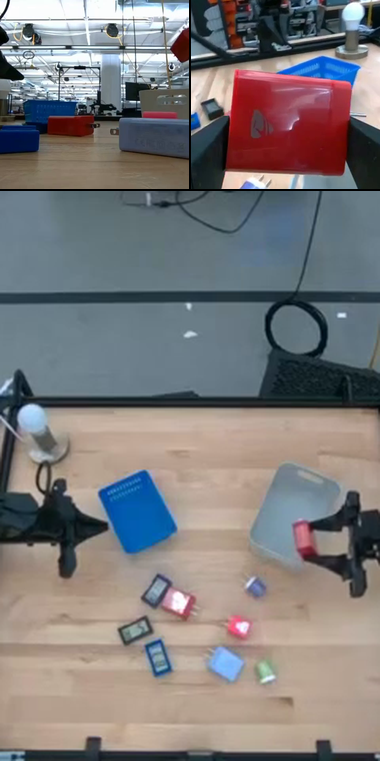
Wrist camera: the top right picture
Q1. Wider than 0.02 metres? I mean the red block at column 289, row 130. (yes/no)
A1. yes

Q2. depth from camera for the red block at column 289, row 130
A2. 0.087 metres

